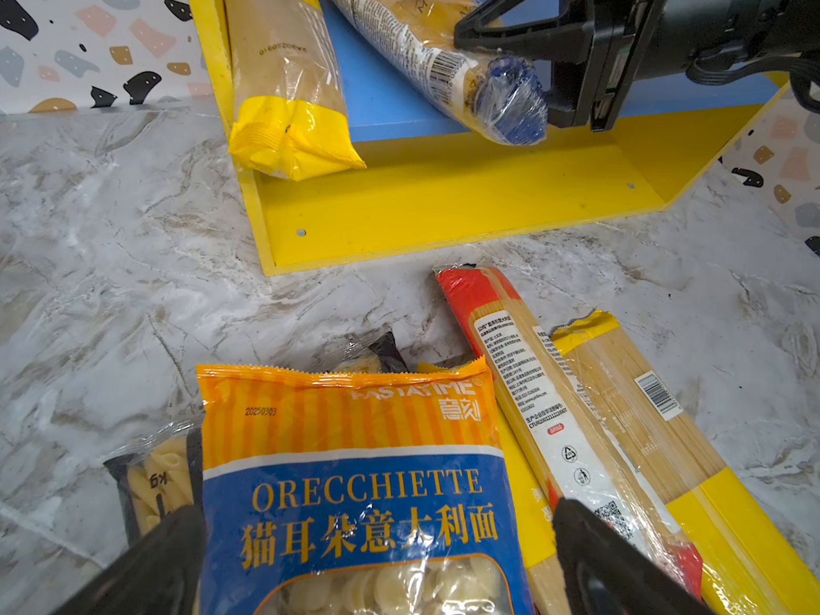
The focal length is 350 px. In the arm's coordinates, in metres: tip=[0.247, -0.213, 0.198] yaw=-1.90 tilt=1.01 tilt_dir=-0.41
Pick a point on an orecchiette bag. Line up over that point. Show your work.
Orecchiette bag: pixel (351, 483)
Spot straight below the gripper: (356, 540)
Offset right in the image ≈ -0.003 m
Offset up in the image ≈ 0.022 m
Image right, in the arm's axes = (cos(yaw), sin(yaw)) = (cos(-1.90), sin(-1.90)) = (-0.323, -0.946)
Image up, in the arm's axes = (-sin(yaw), cos(yaw)) = (0.946, -0.323)
Move = offset right × image right + offset up × image up = -0.003 × (-0.323, -0.946) + 0.022 × (0.946, -0.323) = (0.022, -0.004) m
Target = tip + move = (0.247, -0.213) + (0.022, -0.004) = (0.269, -0.217) m
Distance to move = √(0.022² + (-0.004)²) = 0.022 m
Already lined up (within 0.02 m)? 0.022 ≥ 0.02, so no
